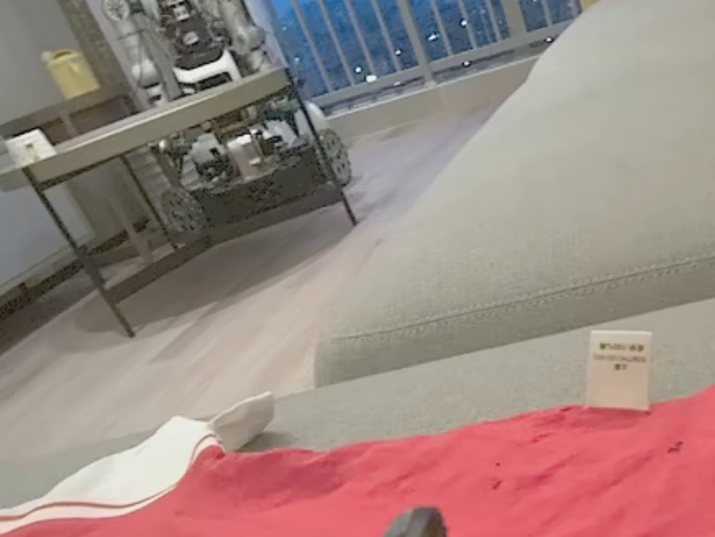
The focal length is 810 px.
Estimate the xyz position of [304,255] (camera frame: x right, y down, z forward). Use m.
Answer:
(-0.132, -0.030, 2.378)

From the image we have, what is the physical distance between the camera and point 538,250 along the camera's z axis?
665 mm

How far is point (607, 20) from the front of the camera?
71.95 inches

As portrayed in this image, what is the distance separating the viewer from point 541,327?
2.059 feet

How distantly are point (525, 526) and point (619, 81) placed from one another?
963mm

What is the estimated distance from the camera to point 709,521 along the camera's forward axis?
238 millimetres

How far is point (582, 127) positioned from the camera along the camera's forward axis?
94.7 centimetres

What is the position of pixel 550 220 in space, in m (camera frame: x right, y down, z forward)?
(0.163, -0.043, 0.698)

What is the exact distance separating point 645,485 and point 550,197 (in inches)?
19.63

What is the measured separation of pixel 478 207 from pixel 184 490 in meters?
0.456

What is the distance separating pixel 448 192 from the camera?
90.1 centimetres

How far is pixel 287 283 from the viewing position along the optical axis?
219.7cm

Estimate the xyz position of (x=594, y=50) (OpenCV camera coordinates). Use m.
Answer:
(0.422, -0.396, 1.473)

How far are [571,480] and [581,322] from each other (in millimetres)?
339

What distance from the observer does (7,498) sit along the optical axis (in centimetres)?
57.5

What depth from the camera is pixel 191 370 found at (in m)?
1.857

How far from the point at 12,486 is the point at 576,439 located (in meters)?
0.418

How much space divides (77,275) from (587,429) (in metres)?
3.058
